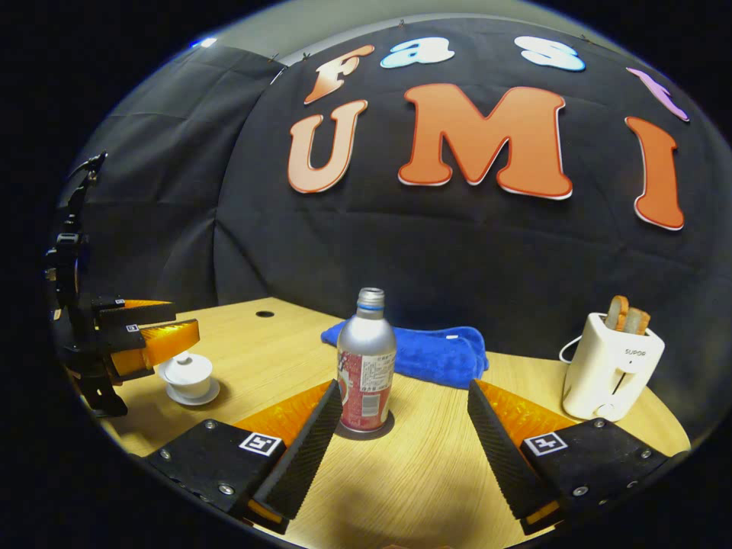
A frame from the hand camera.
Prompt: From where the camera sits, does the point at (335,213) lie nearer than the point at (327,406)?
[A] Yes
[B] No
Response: B

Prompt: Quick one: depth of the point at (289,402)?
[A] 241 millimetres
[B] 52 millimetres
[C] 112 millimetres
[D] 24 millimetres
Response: C

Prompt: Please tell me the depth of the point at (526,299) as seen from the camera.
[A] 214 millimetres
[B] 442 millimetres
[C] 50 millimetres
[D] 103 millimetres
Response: B

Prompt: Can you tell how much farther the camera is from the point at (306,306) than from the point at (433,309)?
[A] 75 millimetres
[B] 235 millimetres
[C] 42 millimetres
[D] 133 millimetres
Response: B

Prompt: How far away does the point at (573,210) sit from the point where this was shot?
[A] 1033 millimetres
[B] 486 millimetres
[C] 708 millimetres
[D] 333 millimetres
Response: D

